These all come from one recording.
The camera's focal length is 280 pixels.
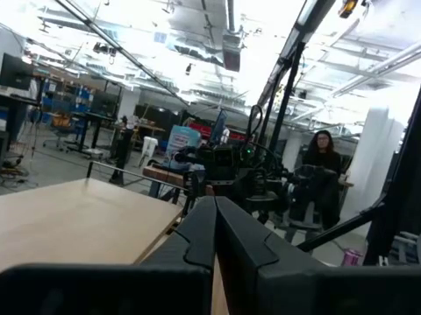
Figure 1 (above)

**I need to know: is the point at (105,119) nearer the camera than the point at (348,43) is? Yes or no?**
No

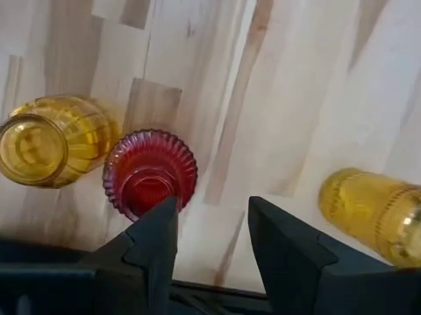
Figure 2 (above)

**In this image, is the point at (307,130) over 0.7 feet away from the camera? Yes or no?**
Yes

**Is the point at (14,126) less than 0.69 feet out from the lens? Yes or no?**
Yes

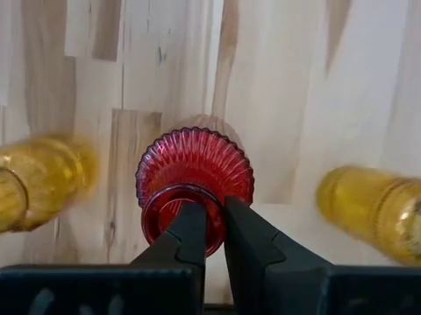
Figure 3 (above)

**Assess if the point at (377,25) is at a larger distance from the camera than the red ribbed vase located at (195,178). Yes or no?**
Yes

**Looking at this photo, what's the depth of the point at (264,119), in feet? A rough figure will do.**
Approx. 1 foot

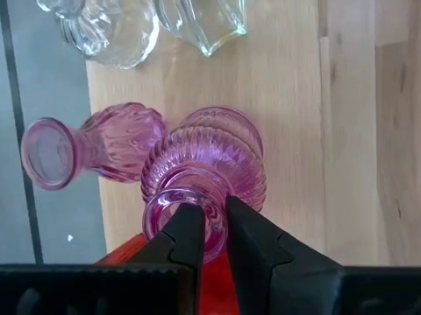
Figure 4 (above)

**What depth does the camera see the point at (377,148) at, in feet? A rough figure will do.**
Approx. 1 foot

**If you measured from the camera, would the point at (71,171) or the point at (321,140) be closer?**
The point at (71,171)

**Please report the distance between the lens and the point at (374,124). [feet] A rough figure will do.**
Approx. 1 foot

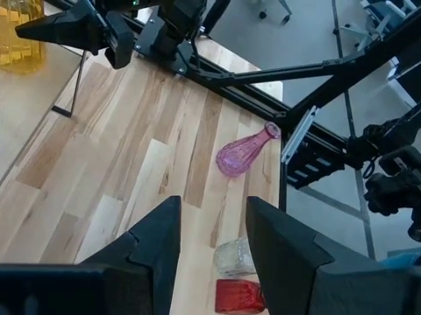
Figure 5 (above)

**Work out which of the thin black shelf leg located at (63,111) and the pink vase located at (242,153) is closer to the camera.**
The thin black shelf leg

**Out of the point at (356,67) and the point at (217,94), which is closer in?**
The point at (356,67)

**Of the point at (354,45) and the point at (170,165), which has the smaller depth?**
The point at (170,165)

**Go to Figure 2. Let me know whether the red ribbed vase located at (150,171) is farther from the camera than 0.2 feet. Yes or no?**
Yes

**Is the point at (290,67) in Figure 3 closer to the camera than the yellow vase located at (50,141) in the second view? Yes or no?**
No

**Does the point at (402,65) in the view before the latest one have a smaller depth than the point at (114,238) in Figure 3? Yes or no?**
No

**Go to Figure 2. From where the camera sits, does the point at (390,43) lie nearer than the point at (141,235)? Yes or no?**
No

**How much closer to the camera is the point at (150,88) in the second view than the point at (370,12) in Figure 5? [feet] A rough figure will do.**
11 feet

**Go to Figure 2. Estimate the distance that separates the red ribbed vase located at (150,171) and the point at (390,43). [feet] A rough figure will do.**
Approx. 1 foot

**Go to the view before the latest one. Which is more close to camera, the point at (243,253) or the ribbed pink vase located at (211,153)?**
The point at (243,253)

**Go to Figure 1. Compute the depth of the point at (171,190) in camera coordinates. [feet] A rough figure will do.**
Approx. 6 feet

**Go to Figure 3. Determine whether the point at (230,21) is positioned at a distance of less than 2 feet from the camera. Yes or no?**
Yes

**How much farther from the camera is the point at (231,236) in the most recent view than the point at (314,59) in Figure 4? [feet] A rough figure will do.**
1 foot

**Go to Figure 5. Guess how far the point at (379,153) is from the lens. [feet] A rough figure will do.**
Approx. 3 feet

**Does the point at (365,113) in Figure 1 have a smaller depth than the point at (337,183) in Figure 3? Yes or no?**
No

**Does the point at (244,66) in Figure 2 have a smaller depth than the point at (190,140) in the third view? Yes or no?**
No

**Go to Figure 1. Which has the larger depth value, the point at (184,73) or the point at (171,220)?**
The point at (184,73)

